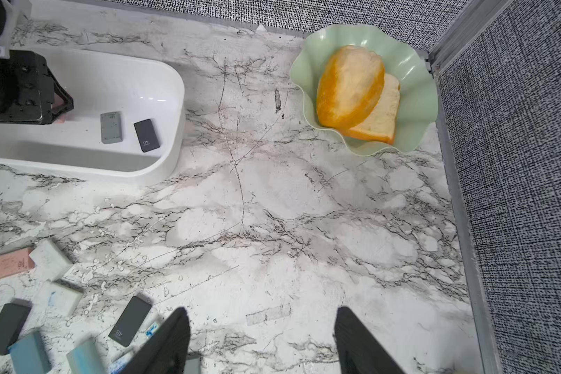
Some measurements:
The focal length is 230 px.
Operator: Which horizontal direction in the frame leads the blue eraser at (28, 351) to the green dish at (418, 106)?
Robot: right
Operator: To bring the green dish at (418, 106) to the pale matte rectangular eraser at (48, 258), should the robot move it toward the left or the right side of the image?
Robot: left
